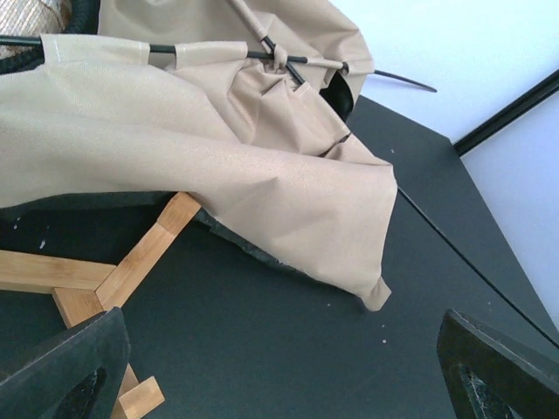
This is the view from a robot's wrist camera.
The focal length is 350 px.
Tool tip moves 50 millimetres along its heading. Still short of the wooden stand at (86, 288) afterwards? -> Yes
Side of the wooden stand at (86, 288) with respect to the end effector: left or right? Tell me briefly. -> From what I can see, left.
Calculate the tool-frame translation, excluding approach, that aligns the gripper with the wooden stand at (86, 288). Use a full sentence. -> The gripper should go 130 millimetres to the left and 70 millimetres down.
